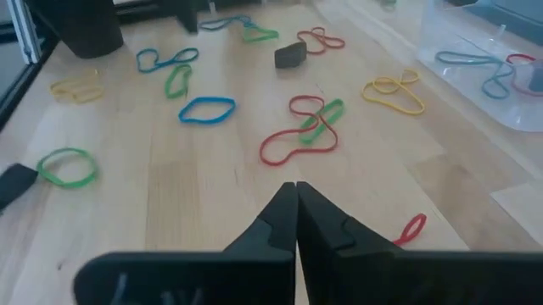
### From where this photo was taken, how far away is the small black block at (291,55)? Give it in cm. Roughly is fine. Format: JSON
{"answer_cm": 38}

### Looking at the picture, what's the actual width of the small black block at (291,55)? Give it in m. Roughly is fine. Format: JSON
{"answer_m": 0.03}

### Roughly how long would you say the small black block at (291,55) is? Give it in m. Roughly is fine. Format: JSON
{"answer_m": 0.05}

